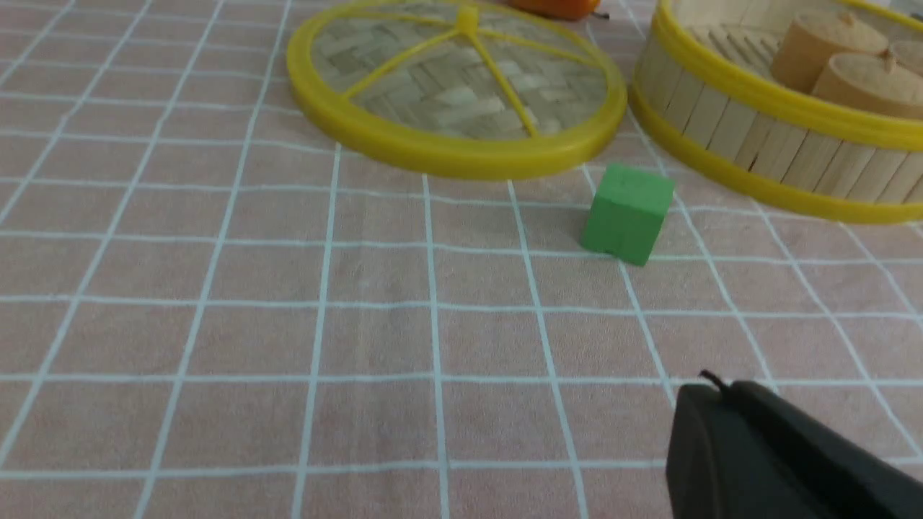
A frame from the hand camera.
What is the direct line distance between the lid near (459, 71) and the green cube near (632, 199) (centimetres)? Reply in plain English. The segment joining the lid near (459, 71) and the green cube near (632, 199) has a length of 14.4 centimetres.
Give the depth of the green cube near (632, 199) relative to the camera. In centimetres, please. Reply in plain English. The distance between the lens and the green cube near (632, 199) is 31.7 centimetres.
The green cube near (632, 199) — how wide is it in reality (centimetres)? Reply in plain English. In reality, the green cube near (632, 199) is 3.5 centimetres wide.
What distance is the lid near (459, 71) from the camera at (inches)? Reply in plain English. The lid near (459, 71) has a depth from the camera of 15.6 inches.
